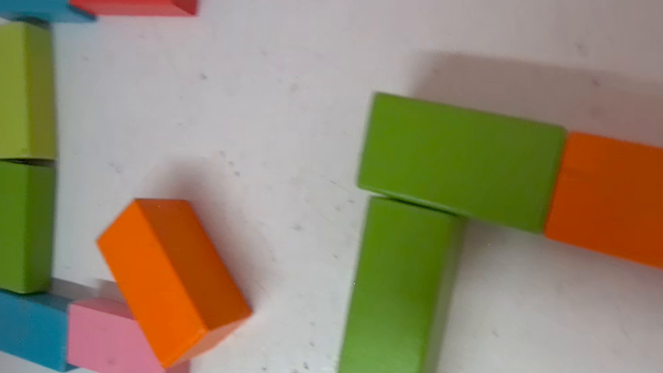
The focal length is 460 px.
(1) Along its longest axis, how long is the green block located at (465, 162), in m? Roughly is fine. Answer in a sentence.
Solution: Based on the photo, the length of the green block located at (465, 162) is estimated at 0.06 meters.
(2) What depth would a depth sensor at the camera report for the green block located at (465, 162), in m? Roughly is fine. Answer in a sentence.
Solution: Along the camera's viewing axis, the green block located at (465, 162) is 0.14 meters out.
